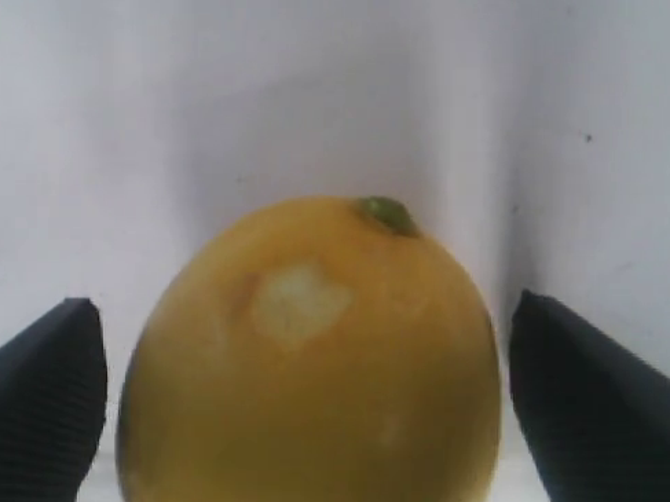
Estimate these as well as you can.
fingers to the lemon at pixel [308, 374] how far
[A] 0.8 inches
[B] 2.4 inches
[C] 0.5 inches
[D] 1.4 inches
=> D
